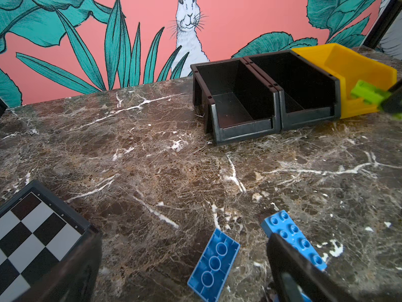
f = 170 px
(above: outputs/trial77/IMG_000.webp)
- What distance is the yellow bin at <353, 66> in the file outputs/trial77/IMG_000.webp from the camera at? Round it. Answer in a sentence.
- As far as I can tell, the yellow bin at <353, 66> in the file outputs/trial77/IMG_000.webp is 41 cm from the camera.
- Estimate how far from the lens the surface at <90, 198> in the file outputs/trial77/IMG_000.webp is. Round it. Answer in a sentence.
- The surface at <90, 198> in the file outputs/trial77/IMG_000.webp lies at roughly 25 cm from the camera.
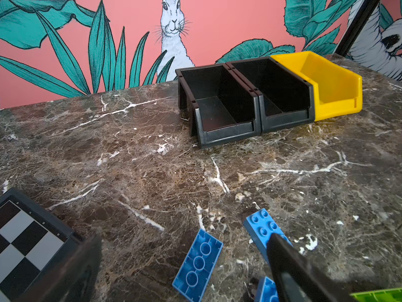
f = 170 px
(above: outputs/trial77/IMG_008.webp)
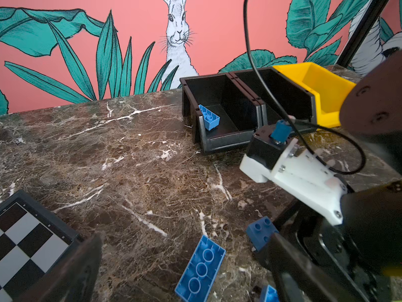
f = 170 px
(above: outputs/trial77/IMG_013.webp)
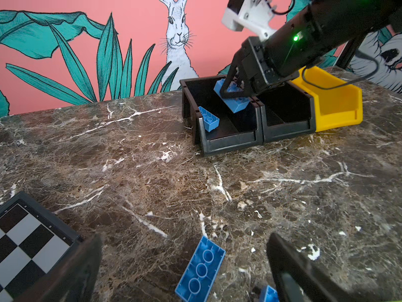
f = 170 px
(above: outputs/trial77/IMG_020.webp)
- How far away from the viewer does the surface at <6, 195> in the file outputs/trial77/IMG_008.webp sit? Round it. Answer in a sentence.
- The surface at <6, 195> in the file outputs/trial77/IMG_008.webp has a depth from the camera of 20 cm.
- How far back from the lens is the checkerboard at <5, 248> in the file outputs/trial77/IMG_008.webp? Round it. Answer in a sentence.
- The checkerboard at <5, 248> in the file outputs/trial77/IMG_008.webp is at a depth of 17 cm.
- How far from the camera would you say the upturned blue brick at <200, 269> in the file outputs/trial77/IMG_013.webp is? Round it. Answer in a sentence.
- The upturned blue brick at <200, 269> in the file outputs/trial77/IMG_013.webp lies at roughly 20 cm from the camera.
